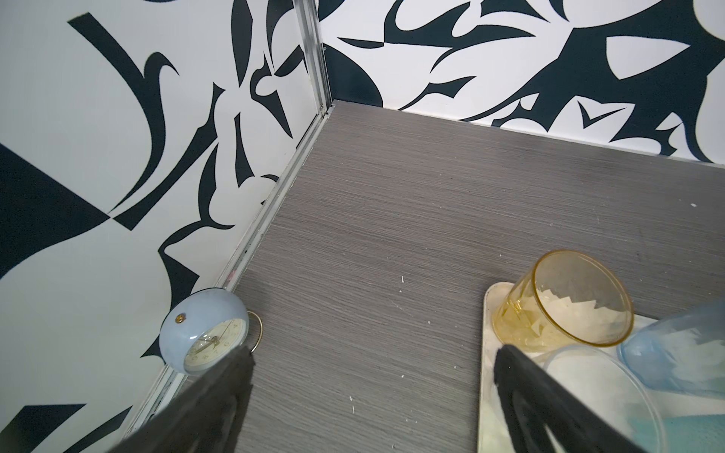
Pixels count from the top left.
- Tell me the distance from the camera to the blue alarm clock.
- 27.2 centimeters
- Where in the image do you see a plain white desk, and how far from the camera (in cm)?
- not in this picture
